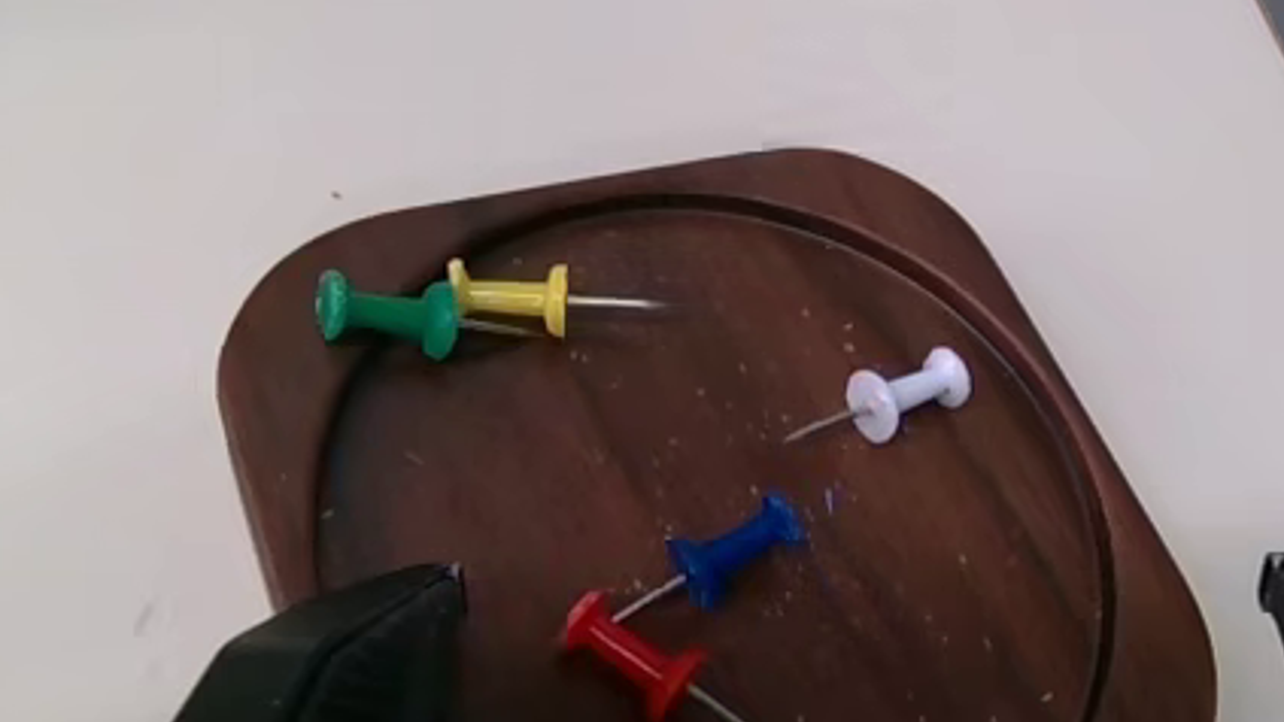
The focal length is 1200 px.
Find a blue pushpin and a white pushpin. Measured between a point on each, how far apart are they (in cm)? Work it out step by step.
Blue pushpin: pixel (705, 565), depth ≈ 12.6 cm
White pushpin: pixel (872, 401), depth ≈ 14.0 cm
Gap in the image plane ≈ 2.6 cm
Depth gap = 14.0 - 12.6 = 1.4 cm
Straight-line distance = sqrt(gap in the image plane^2 + depth gap^2) = sqrt(2.6^2 + 1.4^2) = 3.0 cm
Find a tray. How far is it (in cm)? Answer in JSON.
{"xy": [975, 665], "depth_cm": 13.3}
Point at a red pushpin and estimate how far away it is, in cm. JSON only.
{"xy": [663, 674], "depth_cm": 11.8}
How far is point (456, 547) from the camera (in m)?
0.121
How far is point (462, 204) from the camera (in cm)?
14.0
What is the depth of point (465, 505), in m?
0.124
